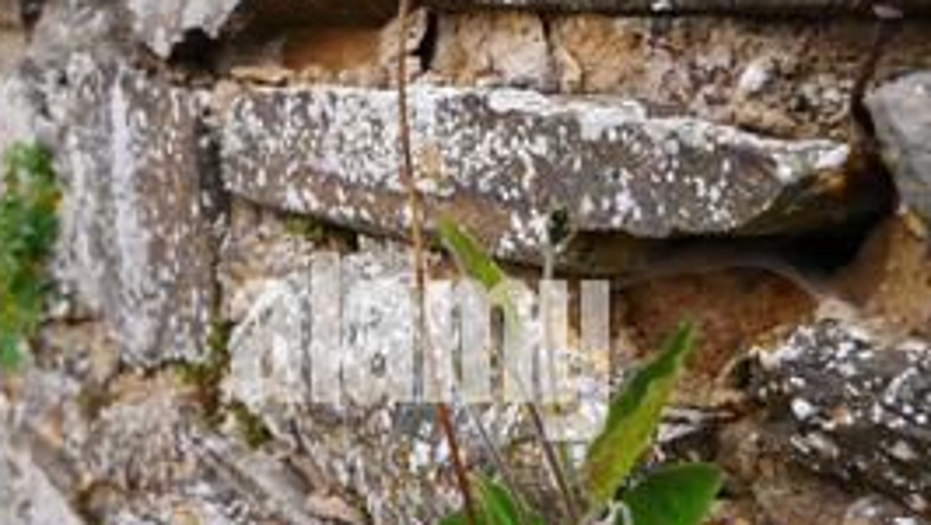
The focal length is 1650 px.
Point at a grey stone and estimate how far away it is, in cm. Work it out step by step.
Pixel: (533, 162)
Opposite edges: (225, 141), (876, 190)
Apparent size = sqrt((876 - 225)**2 + (190 - 141)**2) = 653 px
Actual size ~ 24.5 cm
Depth = focal length * actual size / apparent size = 1650 * 24.5 / 653 = 61.9 cm
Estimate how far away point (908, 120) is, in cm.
50.2
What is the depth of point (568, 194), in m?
0.60
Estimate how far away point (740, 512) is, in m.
0.59
